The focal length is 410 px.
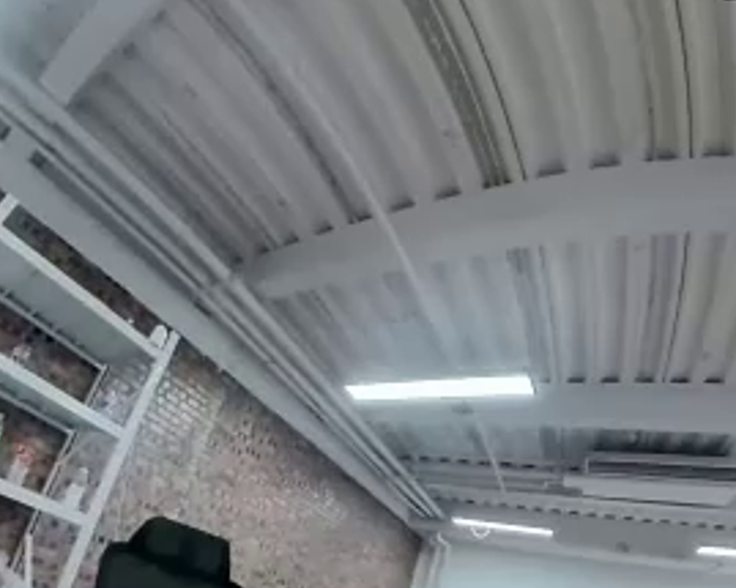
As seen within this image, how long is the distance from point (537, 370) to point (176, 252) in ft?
8.319

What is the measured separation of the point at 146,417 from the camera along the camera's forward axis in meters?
2.191

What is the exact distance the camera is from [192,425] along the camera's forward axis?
2498mm

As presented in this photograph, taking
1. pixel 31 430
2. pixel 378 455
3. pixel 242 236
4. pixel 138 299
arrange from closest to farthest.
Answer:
pixel 31 430, pixel 138 299, pixel 242 236, pixel 378 455

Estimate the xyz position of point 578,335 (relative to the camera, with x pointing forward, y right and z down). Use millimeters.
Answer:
(2678, 1344, 193)

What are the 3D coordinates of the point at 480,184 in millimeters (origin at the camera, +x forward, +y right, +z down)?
(2093, 524, -522)

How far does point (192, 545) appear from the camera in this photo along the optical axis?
1014 mm

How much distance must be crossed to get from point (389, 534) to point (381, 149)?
4654mm

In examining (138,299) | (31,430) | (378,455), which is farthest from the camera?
(378,455)

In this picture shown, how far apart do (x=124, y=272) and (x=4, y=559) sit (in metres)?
1.759

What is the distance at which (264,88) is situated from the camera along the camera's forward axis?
1897mm

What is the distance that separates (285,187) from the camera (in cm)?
233.6

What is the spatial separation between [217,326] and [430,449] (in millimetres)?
2878

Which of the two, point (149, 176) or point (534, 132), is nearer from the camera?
point (534, 132)

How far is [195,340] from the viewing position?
2658 millimetres

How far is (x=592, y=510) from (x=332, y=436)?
3.443 meters

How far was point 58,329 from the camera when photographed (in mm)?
1774

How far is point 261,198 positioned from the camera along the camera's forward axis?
2.411 meters

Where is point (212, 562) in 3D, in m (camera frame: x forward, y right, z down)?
(0.999, -0.453, 0.789)

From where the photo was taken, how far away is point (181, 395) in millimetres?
2474

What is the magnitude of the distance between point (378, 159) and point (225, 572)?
1.921m

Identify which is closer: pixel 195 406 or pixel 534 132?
pixel 534 132

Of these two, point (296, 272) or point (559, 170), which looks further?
point (296, 272)
